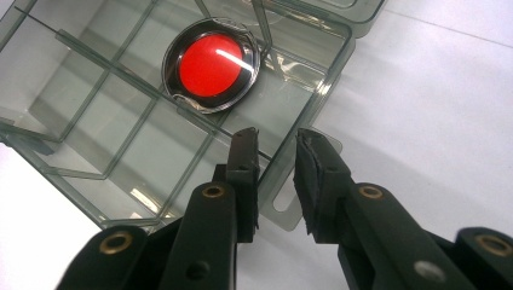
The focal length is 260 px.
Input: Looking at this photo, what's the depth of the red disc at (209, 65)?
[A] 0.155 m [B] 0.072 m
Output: A
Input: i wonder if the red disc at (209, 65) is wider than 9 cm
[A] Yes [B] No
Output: B
